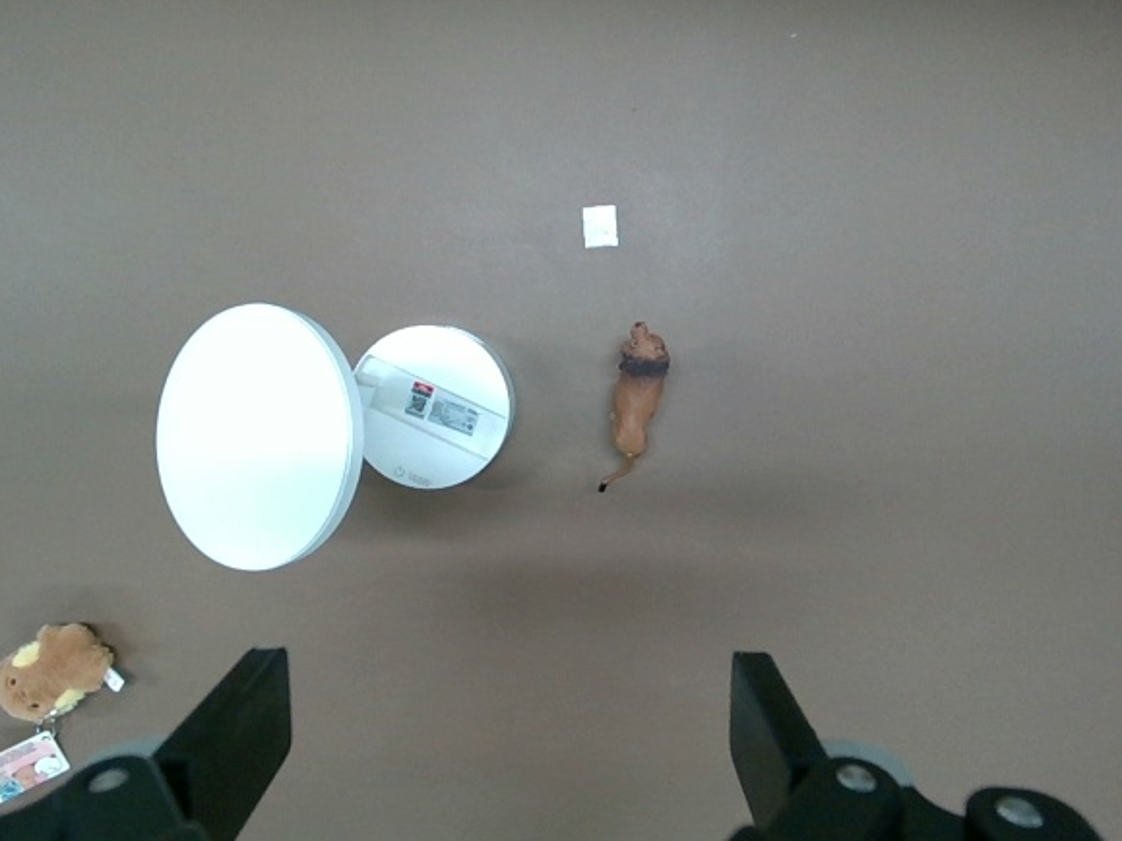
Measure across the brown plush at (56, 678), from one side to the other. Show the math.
Real span ≈ 5.8 cm
Edge pixels: (28, 643), (77, 704)
Span in the image = √((77 − 28)² + (704 − 643)²) = 78 px
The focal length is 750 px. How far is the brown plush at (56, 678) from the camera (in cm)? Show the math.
Distance from the camera = focal length × real span ÷ span in the image = 750 × 5.8 ÷ 78 = 55.8 cm
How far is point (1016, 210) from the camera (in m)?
0.537
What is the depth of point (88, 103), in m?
0.555
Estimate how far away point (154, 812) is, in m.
0.095
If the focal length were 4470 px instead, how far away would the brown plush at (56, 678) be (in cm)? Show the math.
Distance from the camera = focal length × real span ÷ span in the image = 4470 × 5.8 ÷ 78 = 332.4 cm
